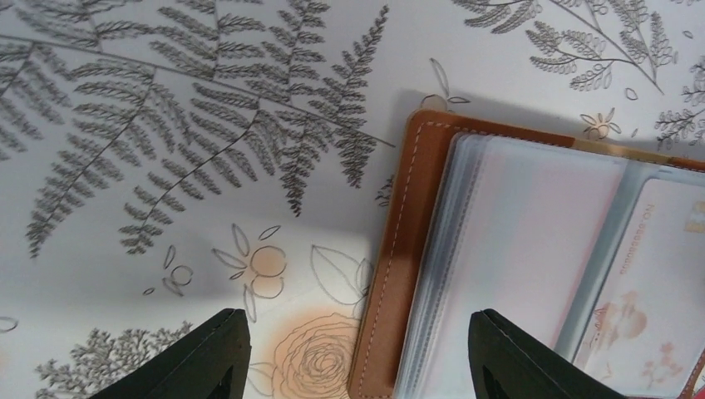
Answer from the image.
Distance from the claw tips to the white VIP card at (639, 351) is estimated at 14 cm.
